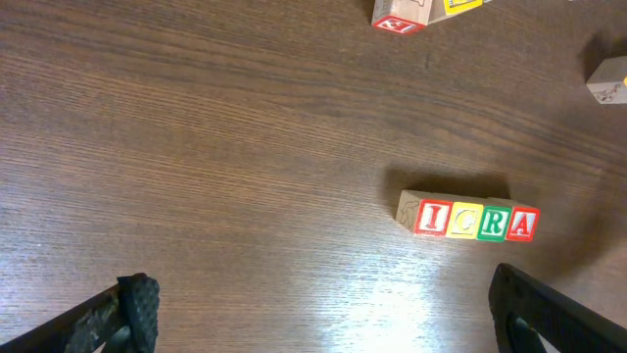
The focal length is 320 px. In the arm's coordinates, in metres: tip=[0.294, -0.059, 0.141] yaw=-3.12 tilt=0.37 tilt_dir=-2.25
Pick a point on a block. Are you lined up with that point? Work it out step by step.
Block: at (402, 15)
Spot straight below the gripper: (263, 186)
Gap right in the picture ~ 0.090 m
Gap up in the picture ~ 0.120 m
Picture right, in the arm's axes = (cos(yaw), sin(yaw)) = (cos(-3.12), sin(-3.12)) = (-1.000, -0.022)
Picture up, in the arm's axes = (-sin(yaw), cos(yaw)) = (0.022, -1.000)
Move = gap right * picture right + gap up * picture up = 0.090 * (-1.000, -0.022) + 0.120 * (0.022, -1.000) = (-0.087, -0.122) m
Goal = tip + move = (0.294, -0.059) + (-0.087, -0.122) = (0.207, -0.181) m
Length of the move = sqrt((-0.087)**2 + (-0.122)**2) = 0.150 m
Lined up (within 0.02 m)? 0.150 >= 0.02, so no
